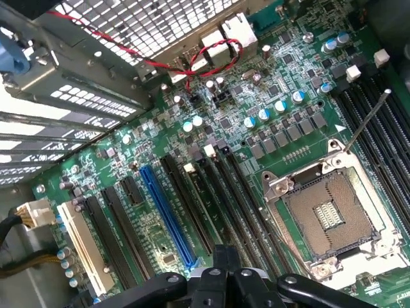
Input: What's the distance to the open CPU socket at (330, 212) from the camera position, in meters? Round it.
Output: The camera is 0.20m from the open CPU socket at (330, 212).
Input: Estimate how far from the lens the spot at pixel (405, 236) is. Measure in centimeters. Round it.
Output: Roughly 19cm from the viewpoint.
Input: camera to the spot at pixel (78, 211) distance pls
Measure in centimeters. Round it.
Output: Close to 22cm.
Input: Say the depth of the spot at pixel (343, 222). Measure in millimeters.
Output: 193mm.
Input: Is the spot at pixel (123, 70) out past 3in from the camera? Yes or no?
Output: yes
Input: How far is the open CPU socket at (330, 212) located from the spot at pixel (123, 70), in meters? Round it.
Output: I'd say 0.19m.
